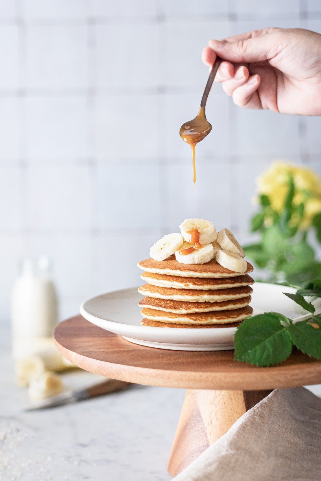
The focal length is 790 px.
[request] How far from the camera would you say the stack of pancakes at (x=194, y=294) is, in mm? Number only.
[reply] 701
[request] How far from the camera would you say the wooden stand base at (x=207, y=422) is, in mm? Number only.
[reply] 736
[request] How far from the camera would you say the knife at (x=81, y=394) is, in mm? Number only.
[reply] 937
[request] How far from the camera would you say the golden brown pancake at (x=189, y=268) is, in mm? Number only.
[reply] 708
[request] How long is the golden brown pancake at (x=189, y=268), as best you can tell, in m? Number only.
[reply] 0.104
